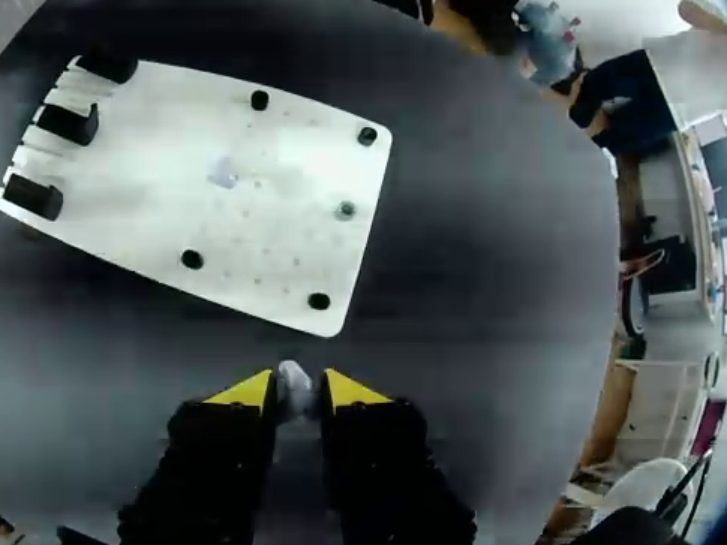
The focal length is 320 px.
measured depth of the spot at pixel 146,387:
160 mm
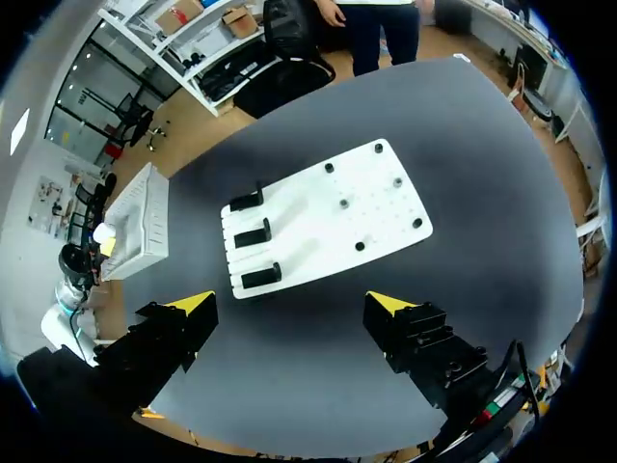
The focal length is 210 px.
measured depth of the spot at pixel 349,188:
273 mm
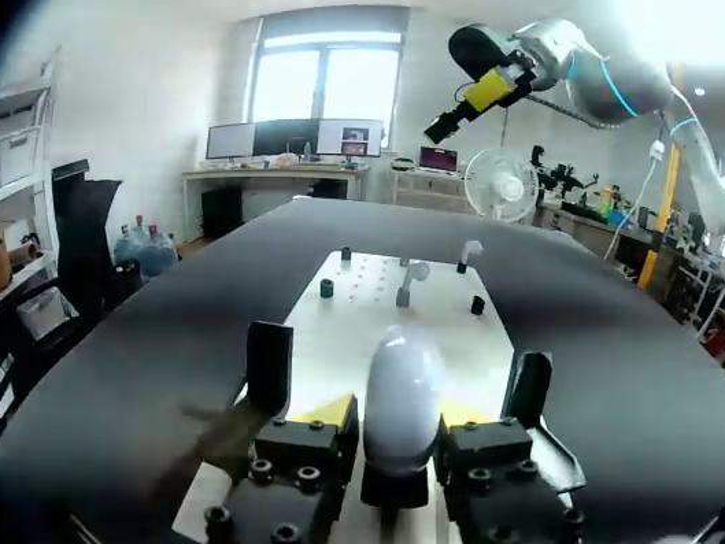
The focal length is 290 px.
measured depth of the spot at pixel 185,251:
2364 mm
